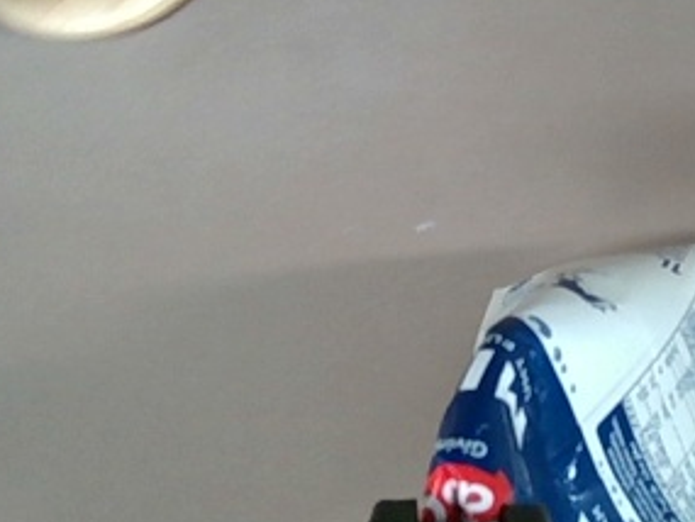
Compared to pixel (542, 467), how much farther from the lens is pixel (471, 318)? Around 209 millimeters
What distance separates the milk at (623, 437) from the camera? Around 196 millimeters
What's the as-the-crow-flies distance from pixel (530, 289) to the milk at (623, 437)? Around 49 millimeters
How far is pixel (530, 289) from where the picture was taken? Around 231 millimeters
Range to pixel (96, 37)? Around 393 millimeters
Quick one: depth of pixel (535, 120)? Around 365 millimeters
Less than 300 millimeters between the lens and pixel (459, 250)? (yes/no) No
